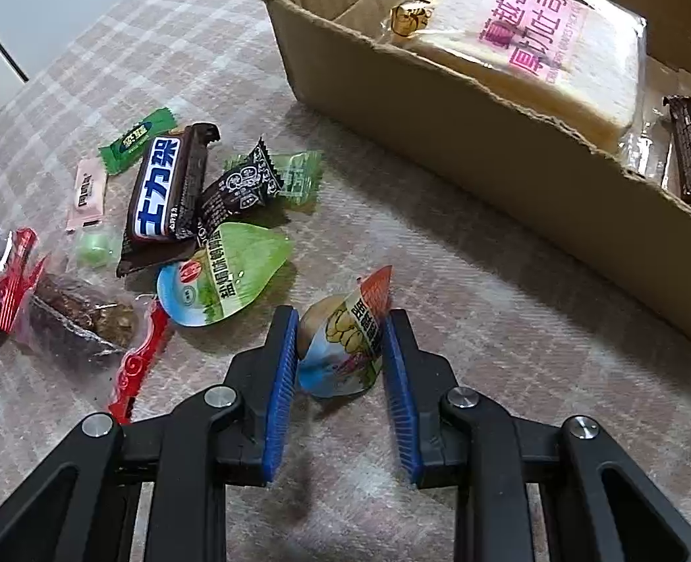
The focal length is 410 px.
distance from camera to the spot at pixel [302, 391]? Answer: Maybe 0.136 m.
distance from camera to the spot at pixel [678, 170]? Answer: Maybe 0.135 m.
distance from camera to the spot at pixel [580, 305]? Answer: Maybe 0.132 m.
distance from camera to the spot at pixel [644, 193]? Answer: Maybe 0.081 m.
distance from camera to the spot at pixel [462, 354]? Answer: Maybe 0.134 m.
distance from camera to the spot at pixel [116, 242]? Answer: Maybe 0.170 m.
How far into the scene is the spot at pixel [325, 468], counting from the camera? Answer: It's roughly 0.125 m from the lens.
